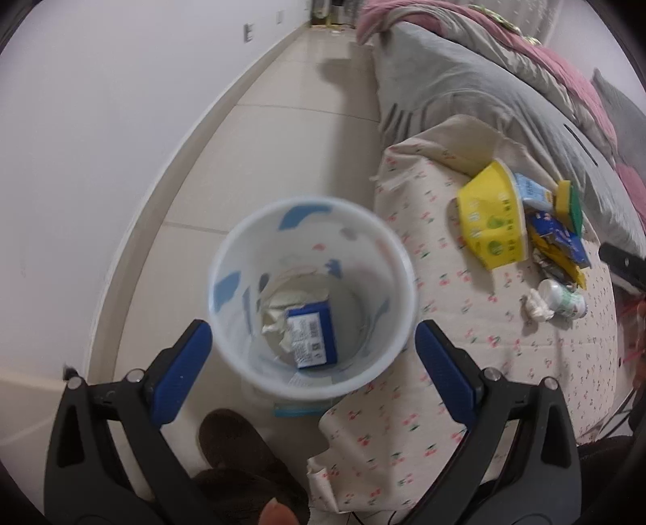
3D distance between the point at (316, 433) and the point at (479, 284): 15.7 in
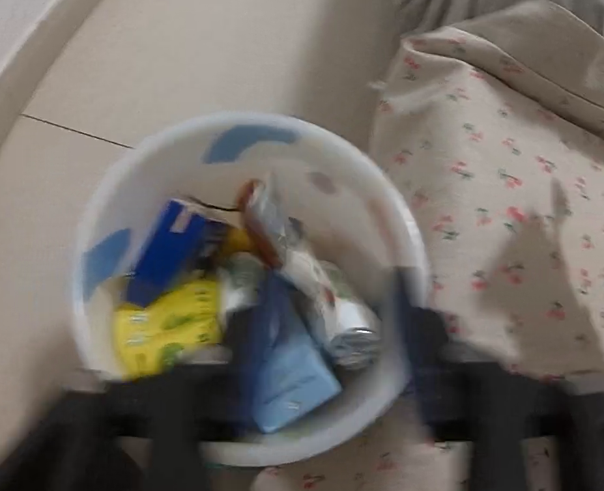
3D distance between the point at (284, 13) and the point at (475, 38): 20.6 in
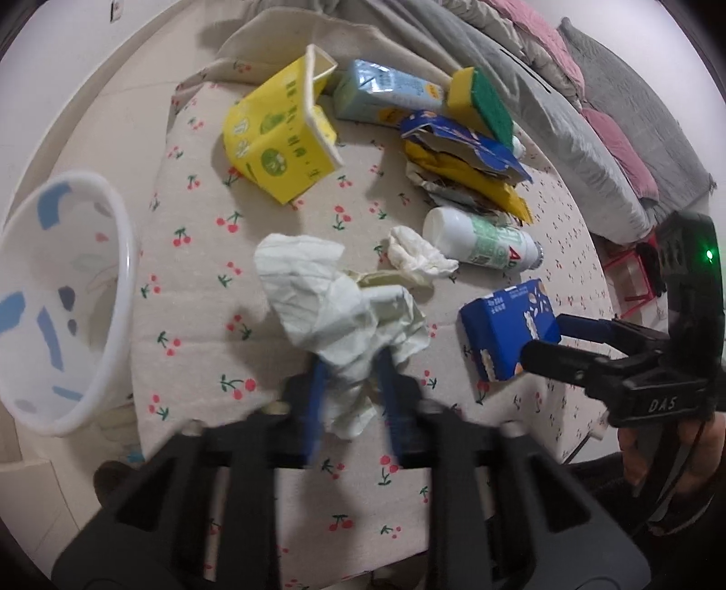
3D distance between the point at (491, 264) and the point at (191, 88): 11.9 in
